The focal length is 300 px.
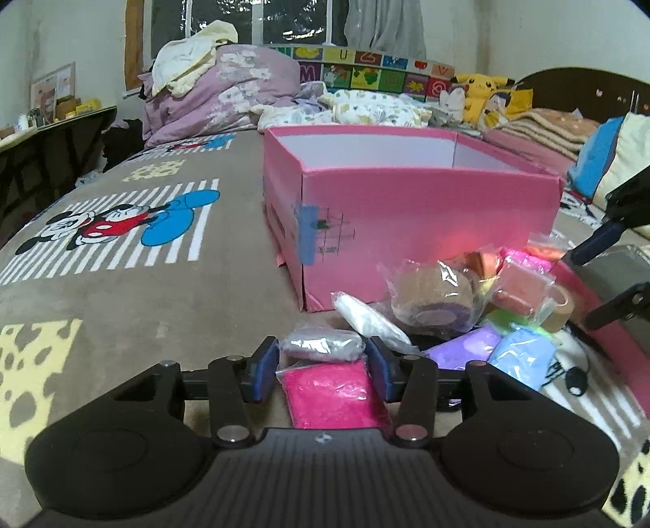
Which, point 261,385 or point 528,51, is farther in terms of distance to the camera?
point 528,51

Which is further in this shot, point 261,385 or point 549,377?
point 549,377

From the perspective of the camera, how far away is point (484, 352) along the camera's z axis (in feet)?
0.553

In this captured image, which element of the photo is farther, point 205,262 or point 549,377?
point 205,262

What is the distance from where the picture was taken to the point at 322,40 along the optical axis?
4.386 ft

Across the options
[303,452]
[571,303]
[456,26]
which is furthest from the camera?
[456,26]

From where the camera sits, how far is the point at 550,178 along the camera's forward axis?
22.4cm

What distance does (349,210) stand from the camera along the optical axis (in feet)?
0.610

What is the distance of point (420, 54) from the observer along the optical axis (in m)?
1.458

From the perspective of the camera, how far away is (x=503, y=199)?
21.4 cm

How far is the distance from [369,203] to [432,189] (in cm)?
4.7

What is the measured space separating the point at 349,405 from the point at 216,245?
0.234m

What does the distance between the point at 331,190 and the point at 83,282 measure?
0.262 metres

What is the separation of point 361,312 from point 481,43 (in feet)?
7.557

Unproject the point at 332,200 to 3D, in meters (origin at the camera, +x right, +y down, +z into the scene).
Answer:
(0.006, -0.042, 0.180)

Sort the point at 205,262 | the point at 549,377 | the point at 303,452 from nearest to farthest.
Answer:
1. the point at 303,452
2. the point at 549,377
3. the point at 205,262

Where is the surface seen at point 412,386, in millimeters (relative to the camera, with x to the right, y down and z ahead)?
(27, 35, 83)

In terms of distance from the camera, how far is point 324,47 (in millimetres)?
1334

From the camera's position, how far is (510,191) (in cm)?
21.3

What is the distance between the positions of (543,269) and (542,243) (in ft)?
0.077

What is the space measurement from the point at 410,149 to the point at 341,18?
1529mm

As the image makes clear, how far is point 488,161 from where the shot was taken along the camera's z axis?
342 millimetres

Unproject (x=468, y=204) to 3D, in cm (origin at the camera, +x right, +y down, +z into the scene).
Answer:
(10.9, -5.0, 20.7)
